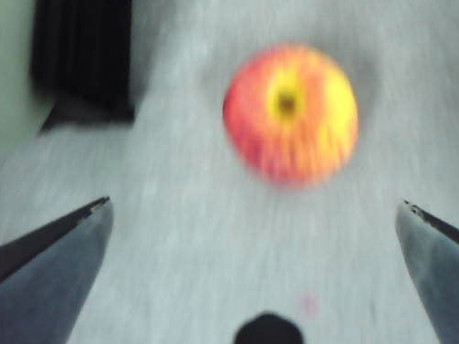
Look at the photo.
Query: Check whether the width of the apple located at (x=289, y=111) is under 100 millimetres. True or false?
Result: true
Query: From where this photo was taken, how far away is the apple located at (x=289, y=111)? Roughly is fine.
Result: roughly 20 centimetres
